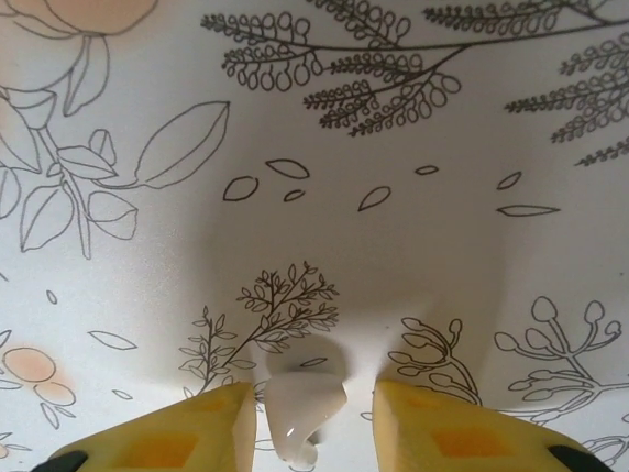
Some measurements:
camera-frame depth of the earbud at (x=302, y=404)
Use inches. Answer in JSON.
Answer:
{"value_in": 3.4}
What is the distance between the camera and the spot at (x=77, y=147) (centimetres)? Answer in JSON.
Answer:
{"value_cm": 6.7}
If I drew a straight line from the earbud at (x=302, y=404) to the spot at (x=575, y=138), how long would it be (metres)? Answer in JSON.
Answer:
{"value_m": 0.067}
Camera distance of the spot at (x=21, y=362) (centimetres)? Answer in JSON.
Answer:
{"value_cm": 9.6}
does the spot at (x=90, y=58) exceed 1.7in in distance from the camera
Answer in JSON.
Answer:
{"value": true}
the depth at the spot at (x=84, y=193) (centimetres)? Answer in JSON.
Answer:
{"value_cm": 7.2}
